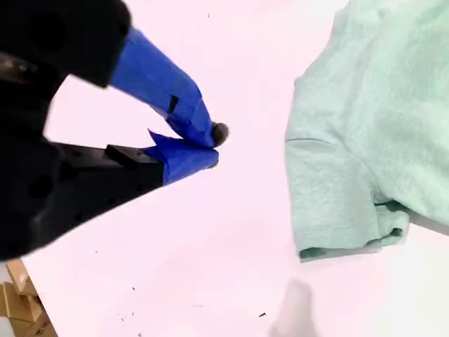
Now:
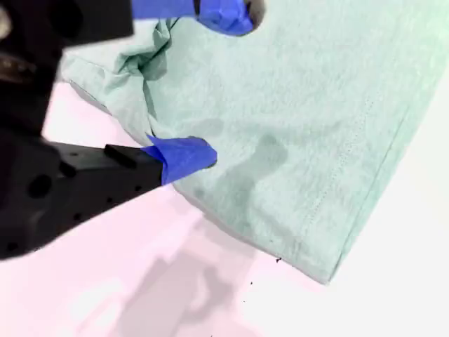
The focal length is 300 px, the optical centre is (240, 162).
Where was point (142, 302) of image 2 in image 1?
out of view
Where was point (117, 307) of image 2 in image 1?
out of view
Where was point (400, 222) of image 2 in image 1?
out of view
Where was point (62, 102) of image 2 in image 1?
[259, 137]
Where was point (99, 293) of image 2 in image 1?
out of view
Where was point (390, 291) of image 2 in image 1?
out of view
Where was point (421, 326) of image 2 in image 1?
out of view
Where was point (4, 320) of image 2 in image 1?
out of view
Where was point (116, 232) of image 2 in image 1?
[374, 292]
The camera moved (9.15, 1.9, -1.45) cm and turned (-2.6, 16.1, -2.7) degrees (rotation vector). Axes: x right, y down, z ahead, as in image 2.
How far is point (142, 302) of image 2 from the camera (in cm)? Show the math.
Same point in image 1: out of view, so can't triangulate
Depth by eye ≈ 16.0 cm
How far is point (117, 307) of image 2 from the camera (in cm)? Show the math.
Same point in image 1: out of view, so can't triangulate
Depth by eye ≈ 16.5 cm
